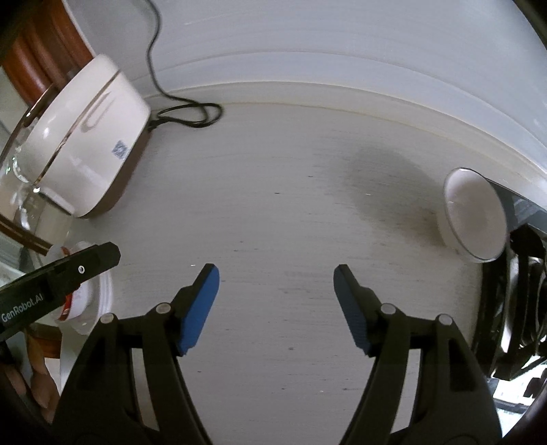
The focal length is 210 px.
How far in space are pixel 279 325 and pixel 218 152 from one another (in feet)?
0.77

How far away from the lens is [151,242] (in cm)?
23.7

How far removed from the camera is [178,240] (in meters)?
0.23

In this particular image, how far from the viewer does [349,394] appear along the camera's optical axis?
0.14 meters

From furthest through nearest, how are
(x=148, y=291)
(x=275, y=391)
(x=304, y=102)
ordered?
(x=304, y=102)
(x=148, y=291)
(x=275, y=391)

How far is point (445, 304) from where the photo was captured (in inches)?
6.39

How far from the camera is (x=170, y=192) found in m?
0.26

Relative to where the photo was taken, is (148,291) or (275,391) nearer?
(275,391)

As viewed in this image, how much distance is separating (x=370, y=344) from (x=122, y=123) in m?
0.39

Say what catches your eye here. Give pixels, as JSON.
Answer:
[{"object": "black cord", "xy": [185, 110]}, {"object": "black rack", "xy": [523, 294]}, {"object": "small white round dish", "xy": [474, 219]}, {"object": "glossy white cooker", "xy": [85, 144]}]

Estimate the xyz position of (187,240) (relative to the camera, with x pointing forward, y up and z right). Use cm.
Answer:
(23.0, -2.3, -10.2)

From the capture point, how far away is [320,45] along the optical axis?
196 millimetres

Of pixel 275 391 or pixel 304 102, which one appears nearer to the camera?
pixel 275 391

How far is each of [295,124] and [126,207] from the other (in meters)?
0.29

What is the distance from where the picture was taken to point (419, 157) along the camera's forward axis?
237 mm

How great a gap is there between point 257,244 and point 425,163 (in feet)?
0.83

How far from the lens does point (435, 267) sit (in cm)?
17.8

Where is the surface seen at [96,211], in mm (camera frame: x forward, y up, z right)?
(263, 17, -303)
